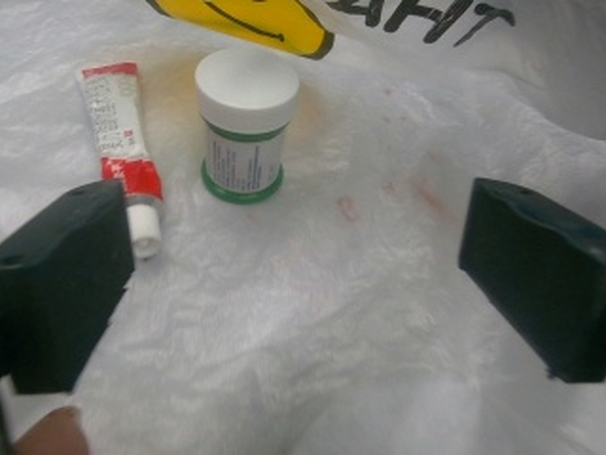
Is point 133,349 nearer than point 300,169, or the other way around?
point 133,349

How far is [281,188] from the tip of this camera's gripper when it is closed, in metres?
0.090

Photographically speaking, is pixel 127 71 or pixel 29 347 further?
pixel 127 71

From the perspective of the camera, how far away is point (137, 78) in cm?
21.9

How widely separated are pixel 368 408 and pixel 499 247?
0.083 meters

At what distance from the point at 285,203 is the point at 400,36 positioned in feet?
0.284

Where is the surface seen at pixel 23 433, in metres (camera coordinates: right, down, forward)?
(-0.077, 0.057, 0.108)

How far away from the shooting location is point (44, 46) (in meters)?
0.228

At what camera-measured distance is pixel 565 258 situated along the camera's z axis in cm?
7.3

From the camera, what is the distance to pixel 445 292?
17.7 centimetres

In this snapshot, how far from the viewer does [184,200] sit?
0.182 meters

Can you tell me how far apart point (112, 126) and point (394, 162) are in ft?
0.464

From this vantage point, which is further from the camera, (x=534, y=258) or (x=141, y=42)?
(x=141, y=42)

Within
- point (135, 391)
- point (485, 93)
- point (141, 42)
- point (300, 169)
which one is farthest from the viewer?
point (485, 93)

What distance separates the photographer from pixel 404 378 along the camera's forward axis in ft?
0.501

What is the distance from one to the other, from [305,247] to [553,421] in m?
0.112

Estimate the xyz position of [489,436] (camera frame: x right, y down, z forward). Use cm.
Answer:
(6.4, 7.3, 14.6)

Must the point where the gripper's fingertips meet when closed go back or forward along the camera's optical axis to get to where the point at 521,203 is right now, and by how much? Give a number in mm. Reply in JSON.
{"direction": "back", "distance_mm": 22}

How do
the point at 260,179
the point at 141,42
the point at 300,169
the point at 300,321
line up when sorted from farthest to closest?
1. the point at 141,42
2. the point at 300,169
3. the point at 260,179
4. the point at 300,321

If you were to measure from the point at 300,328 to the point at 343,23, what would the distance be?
0.127 m

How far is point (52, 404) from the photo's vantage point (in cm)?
12.4

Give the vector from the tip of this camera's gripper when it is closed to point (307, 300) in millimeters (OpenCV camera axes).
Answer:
(4, 33, 56)

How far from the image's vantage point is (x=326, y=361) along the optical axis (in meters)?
0.151

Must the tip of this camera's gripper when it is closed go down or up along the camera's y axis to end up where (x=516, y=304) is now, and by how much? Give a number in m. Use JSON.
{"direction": "down", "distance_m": 0.020}

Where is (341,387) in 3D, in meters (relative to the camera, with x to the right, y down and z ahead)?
(0.013, 0.057, 0.147)

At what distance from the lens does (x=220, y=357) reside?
0.145 metres
